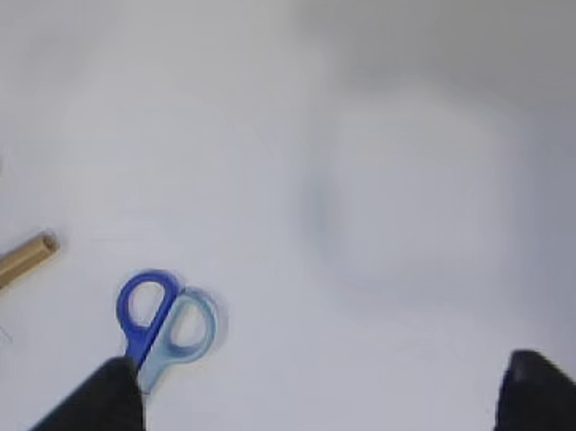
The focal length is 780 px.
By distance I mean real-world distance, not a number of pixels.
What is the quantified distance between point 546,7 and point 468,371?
0.17 metres

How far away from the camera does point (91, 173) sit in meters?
0.40

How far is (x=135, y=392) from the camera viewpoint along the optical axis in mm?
115

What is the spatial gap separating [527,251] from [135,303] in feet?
0.63

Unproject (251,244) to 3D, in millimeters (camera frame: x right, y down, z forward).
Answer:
(-18, 14, 380)

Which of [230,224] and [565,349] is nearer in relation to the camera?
[565,349]

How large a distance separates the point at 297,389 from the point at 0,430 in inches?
6.20

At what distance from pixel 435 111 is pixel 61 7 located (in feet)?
0.65

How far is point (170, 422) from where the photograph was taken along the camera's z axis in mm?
389

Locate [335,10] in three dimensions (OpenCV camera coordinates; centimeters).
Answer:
(2.3, -9.8, 37.1)

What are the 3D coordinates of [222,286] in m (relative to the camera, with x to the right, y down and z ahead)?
(-0.032, 0.035, 0.383)

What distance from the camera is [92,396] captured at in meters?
0.10

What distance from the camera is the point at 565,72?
347mm

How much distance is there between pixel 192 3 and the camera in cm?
38.8

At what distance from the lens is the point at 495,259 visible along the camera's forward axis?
35.3 centimetres

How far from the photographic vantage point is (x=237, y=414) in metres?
0.38

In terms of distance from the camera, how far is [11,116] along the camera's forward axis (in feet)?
1.34

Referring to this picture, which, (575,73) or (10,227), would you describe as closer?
(575,73)

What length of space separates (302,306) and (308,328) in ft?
0.04

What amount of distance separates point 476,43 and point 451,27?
1.4 centimetres
